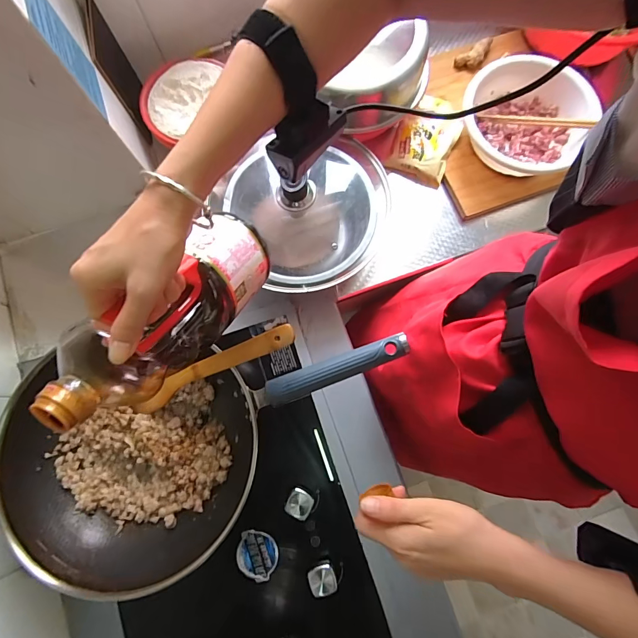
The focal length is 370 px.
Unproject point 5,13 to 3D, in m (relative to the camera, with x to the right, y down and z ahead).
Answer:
(-0.322, -0.314, 0.379)

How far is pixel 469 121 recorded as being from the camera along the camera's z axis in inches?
26.76

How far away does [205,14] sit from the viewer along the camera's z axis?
65.6cm

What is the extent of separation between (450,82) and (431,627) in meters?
0.957

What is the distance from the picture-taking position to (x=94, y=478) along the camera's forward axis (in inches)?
20.86

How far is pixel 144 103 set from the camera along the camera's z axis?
64.5 cm

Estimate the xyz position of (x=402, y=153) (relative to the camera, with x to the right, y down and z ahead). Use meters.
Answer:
(0.161, -0.318, 0.711)

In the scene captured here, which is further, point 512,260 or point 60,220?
point 60,220

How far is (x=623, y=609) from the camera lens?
10.56 inches

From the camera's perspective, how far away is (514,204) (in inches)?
28.20

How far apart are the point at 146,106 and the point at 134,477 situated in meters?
0.617

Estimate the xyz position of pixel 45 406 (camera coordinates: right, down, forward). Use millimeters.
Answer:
(-180, 57, 242)

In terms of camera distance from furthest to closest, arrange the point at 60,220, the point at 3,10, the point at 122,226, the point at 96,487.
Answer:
the point at 60,220
the point at 96,487
the point at 3,10
the point at 122,226

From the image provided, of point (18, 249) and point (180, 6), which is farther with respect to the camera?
point (18, 249)

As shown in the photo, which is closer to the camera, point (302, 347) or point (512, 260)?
point (512, 260)

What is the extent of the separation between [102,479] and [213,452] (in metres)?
0.165

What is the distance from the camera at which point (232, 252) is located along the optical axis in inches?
14.26

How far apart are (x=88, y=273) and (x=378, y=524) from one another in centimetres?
29.6

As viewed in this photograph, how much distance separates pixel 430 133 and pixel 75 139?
0.608 meters

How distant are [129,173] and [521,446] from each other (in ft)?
2.341

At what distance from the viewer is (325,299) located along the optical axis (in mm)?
675

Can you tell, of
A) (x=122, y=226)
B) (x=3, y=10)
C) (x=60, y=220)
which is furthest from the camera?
(x=60, y=220)

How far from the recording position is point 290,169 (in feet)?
0.979
